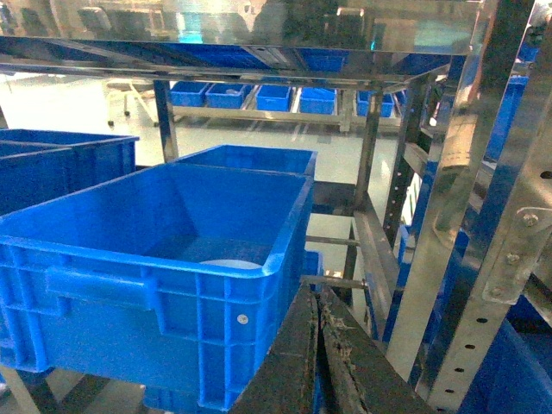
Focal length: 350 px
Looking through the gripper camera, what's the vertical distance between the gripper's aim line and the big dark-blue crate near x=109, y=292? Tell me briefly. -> Approximately 14.6 centimeters down.
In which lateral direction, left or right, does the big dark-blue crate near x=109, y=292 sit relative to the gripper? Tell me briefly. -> My answer: left.
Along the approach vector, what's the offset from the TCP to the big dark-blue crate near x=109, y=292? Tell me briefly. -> Estimated 15.4 centimeters.
